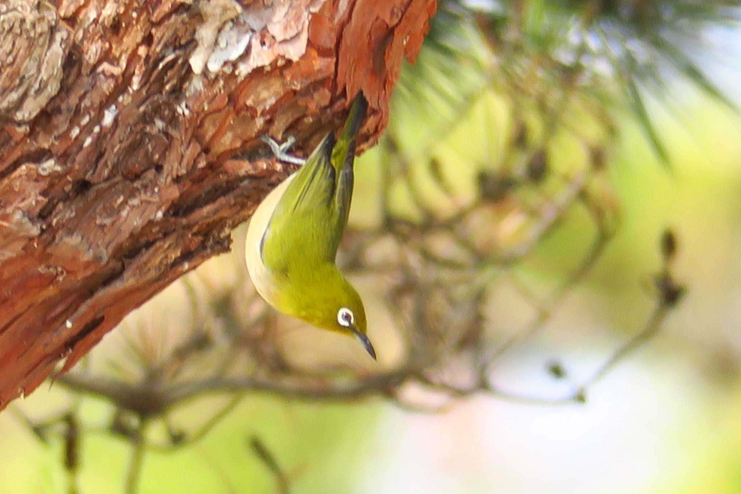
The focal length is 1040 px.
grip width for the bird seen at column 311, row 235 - 3.7 centimetres.
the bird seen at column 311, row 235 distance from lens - 41.2 centimetres.
